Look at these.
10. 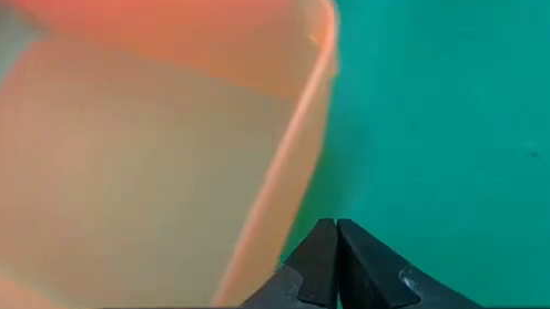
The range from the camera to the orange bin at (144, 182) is one hundred seventy-five millimetres.
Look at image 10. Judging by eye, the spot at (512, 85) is one hundred forty-nine millimetres from the camera.
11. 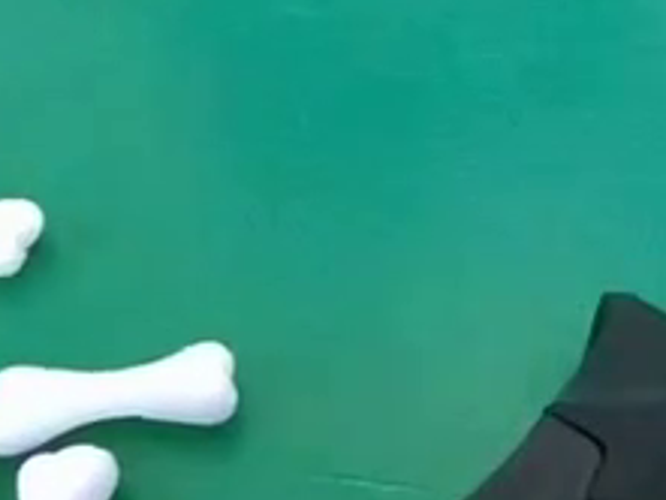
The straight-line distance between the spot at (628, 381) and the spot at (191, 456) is forty-four millimetres.
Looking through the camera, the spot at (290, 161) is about one hundred twenty-one millimetres away.
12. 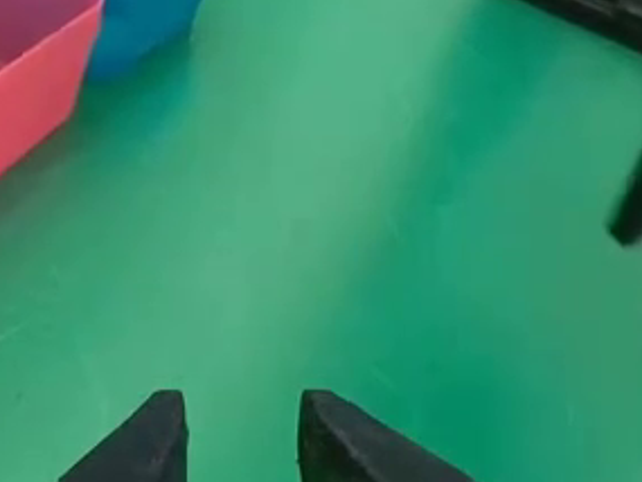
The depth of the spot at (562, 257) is four hundred sixty-one millimetres.
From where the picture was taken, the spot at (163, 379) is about three hundred six millimetres away.
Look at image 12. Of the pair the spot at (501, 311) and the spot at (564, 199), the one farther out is the spot at (564, 199).
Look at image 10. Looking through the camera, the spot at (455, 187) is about one hundred thirty-eight millimetres away.
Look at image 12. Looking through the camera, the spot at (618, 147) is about five hundred seventy-six millimetres away.
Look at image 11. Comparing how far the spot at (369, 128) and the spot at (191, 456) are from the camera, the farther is the spot at (369, 128).
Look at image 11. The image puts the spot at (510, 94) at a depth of one hundred twenty-five millimetres.
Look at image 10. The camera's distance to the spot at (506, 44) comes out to one hundred fifty-seven millimetres.
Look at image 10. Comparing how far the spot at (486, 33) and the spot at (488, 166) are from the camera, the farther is the spot at (486, 33).
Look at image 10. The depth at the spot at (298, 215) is one hundred fifty millimetres.
